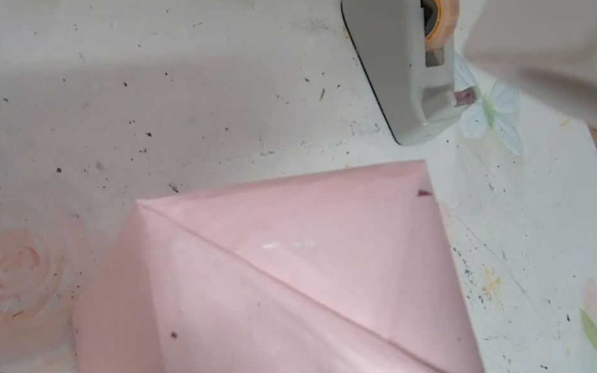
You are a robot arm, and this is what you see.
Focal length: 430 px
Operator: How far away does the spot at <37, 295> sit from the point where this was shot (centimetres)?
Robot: 17
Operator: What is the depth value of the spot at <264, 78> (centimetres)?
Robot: 29
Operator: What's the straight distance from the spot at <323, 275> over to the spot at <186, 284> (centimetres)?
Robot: 3
